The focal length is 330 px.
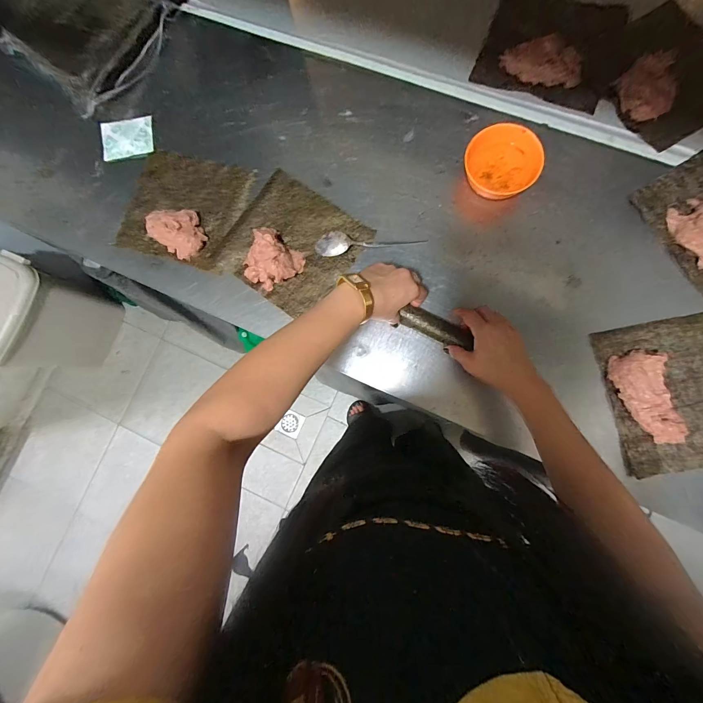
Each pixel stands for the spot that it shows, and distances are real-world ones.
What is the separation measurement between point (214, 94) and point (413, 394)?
0.627 m

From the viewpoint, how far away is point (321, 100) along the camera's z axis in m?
0.554

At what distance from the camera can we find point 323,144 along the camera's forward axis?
54.2 centimetres

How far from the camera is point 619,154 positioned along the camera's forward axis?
491mm

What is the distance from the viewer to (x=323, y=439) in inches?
51.00

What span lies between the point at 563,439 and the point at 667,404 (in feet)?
0.644

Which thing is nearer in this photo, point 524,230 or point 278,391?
point 278,391

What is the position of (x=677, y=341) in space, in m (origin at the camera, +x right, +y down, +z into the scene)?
(0.453, -0.014, 0.453)

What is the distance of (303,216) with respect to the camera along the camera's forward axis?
53.2 centimetres

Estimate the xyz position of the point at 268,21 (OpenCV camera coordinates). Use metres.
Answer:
(-0.150, -0.600, 0.592)

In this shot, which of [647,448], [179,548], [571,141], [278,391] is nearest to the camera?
[179,548]

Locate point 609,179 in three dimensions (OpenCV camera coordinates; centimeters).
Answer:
(38.6, -25.8, 48.8)

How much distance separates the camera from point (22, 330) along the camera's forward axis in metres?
1.004

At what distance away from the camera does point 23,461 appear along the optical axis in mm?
1401

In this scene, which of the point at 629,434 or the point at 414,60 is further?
the point at 414,60

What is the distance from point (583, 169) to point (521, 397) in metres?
0.376

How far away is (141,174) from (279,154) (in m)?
0.243

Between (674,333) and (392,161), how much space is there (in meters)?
0.481

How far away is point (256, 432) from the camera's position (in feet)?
0.903

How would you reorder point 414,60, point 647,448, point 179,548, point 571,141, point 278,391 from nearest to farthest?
1. point 179,548
2. point 278,391
3. point 647,448
4. point 571,141
5. point 414,60

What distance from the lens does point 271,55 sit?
0.574 meters

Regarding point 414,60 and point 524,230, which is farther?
point 414,60

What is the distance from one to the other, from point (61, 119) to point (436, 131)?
2.333 feet
